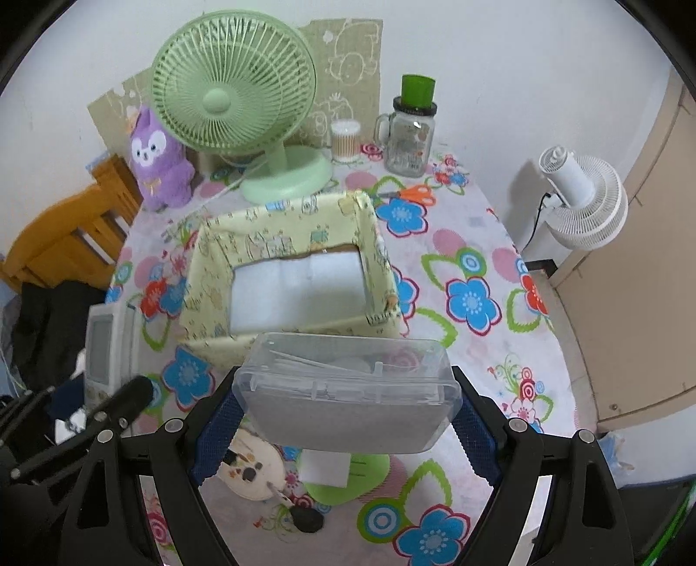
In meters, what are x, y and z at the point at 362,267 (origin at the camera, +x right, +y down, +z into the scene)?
(0.021, -0.039, 0.339)

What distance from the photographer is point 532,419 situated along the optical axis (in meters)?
0.241

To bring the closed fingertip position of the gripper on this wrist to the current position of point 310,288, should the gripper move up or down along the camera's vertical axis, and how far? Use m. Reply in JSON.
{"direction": "up", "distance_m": 0.048}

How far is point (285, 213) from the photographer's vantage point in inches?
11.02

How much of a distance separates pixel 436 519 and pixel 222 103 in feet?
1.645

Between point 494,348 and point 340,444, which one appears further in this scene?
point 494,348

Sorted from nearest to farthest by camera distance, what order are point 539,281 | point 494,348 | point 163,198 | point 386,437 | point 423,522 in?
point 386,437 → point 423,522 → point 494,348 → point 163,198 → point 539,281

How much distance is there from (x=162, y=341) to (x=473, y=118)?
2.423ft

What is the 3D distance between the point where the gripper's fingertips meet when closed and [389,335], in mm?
103

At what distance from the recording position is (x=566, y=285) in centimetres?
103.4

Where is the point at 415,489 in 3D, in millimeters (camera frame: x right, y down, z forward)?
(72, 197, 218)

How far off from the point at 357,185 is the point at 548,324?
1.228ft

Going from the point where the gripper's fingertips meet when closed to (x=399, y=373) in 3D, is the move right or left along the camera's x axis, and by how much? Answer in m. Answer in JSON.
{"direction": "right", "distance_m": 0.018}

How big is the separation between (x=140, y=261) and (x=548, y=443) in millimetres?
545

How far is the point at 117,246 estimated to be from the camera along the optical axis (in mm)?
536

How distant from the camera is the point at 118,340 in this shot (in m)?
0.101

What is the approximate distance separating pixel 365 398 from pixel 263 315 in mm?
249

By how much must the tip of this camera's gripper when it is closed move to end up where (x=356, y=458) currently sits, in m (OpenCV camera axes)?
(0.009, 0.123, 0.104)

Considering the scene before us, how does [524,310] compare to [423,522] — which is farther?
[524,310]

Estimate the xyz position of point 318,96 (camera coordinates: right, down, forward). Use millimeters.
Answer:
(-53, -381, 400)

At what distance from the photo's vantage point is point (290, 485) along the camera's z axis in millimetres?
225

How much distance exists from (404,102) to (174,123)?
33.3 cm

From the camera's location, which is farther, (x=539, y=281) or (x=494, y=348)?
(x=539, y=281)

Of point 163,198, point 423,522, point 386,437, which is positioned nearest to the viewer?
point 386,437

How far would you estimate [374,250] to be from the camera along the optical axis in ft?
0.830

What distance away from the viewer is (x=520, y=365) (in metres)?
0.275

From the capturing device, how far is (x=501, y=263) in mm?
348
